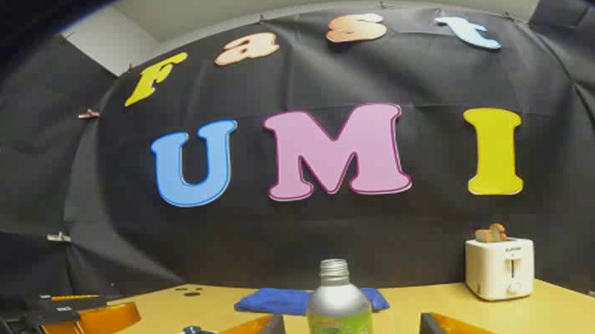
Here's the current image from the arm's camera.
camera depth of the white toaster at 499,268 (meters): 0.405
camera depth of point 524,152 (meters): 0.571
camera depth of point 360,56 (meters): 0.752
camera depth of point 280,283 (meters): 0.719
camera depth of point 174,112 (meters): 0.809
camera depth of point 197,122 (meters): 0.784
